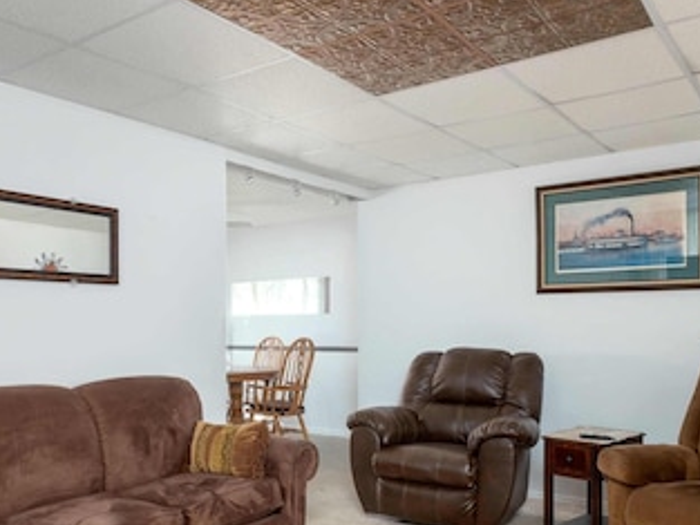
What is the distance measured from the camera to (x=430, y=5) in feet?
8.27

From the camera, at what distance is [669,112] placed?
3749 mm

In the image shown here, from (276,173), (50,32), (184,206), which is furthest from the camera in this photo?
(276,173)

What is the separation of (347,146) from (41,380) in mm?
2283

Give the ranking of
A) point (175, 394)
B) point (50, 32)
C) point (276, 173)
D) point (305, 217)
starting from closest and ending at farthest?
point (50, 32) < point (175, 394) < point (276, 173) < point (305, 217)

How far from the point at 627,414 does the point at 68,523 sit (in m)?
3.49

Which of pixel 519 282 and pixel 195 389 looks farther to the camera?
pixel 519 282

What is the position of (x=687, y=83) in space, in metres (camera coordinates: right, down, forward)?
(1.57, -0.82, 3.33)

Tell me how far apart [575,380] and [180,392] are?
2.67 meters

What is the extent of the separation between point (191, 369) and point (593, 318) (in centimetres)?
265

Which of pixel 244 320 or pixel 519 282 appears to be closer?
pixel 519 282

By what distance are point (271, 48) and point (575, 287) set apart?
8.97 ft

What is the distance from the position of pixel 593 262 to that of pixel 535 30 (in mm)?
2208

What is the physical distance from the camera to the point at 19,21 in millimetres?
2563

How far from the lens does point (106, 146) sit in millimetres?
3629

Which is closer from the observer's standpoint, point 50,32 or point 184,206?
point 50,32

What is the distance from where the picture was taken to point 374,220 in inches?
224

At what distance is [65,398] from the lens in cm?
298

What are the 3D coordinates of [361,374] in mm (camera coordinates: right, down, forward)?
(87, 961, 5642)

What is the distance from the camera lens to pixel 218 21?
8.50ft

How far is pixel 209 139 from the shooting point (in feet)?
13.7

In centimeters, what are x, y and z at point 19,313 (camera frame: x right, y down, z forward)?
(-158, 25, 314)

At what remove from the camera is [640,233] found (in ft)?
14.4
